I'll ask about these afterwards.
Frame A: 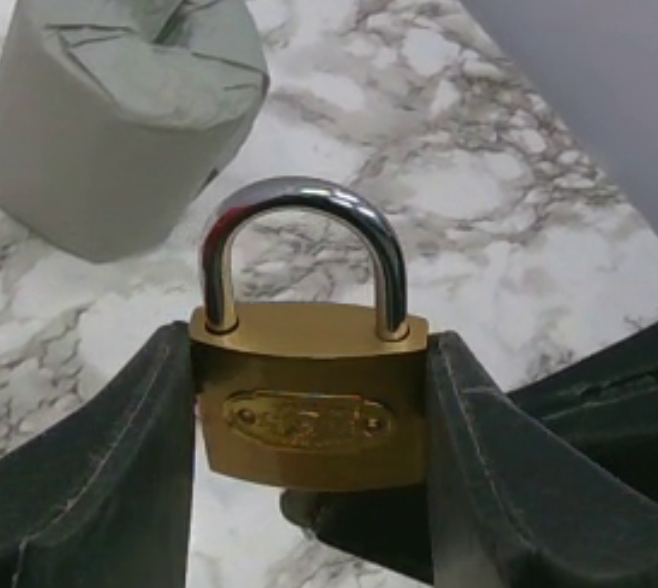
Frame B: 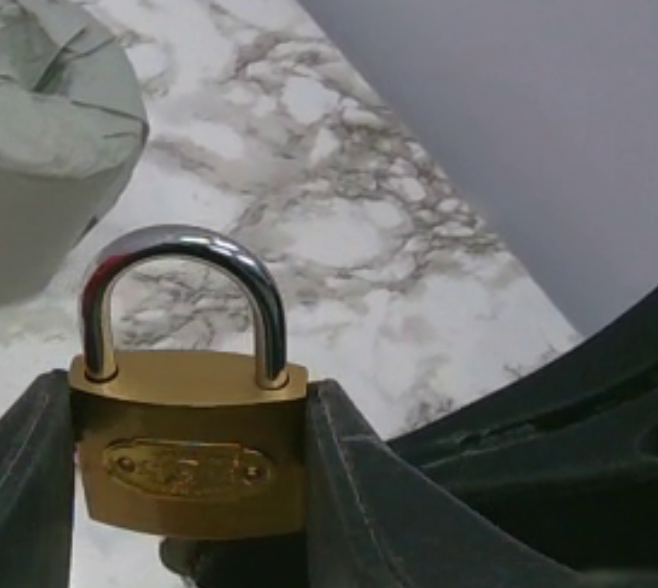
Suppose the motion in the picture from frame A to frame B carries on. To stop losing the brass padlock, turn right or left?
left

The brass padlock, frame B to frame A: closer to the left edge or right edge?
right edge

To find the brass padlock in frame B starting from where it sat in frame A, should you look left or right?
left

